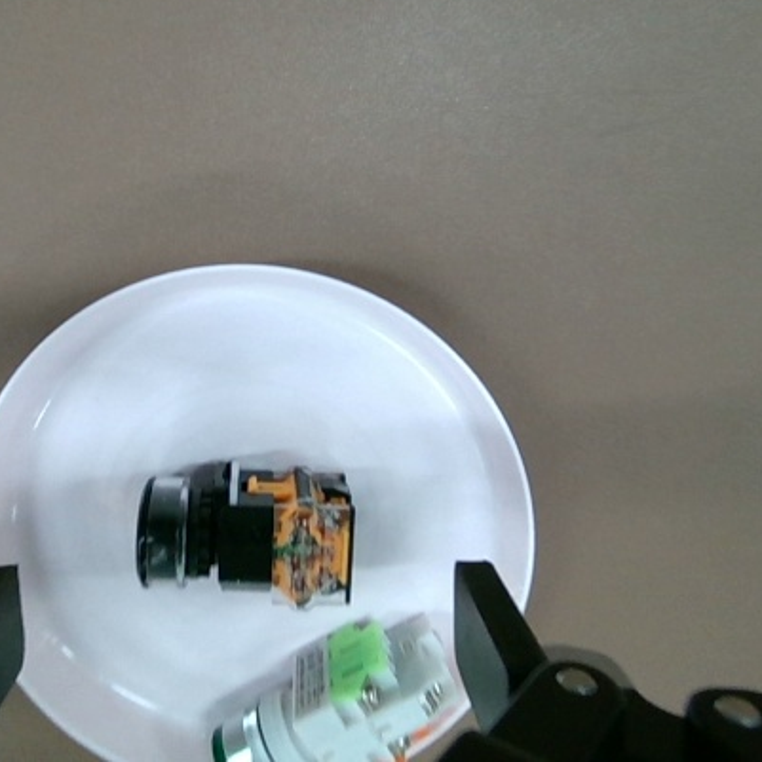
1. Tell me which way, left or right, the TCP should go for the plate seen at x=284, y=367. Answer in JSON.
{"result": "right"}
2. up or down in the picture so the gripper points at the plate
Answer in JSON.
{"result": "up"}
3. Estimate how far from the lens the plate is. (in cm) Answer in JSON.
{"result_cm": 24.2}
